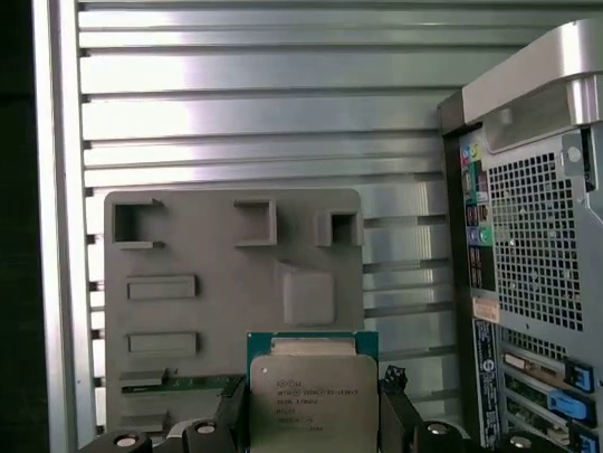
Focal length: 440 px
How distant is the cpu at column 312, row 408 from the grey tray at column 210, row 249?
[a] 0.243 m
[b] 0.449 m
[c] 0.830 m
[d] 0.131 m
[a]

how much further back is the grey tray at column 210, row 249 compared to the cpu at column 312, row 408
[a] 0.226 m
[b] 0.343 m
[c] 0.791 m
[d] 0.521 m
[a]

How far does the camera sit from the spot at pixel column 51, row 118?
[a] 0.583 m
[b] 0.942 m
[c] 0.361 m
[c]

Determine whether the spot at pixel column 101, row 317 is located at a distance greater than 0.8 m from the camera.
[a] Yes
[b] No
[b]

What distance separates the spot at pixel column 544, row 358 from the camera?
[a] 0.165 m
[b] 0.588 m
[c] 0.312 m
[c]

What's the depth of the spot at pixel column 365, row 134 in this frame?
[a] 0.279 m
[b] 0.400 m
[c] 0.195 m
[b]

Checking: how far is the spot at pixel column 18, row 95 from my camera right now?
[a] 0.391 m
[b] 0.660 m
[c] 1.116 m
[c]

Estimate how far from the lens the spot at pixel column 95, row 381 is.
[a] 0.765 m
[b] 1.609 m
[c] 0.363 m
[c]

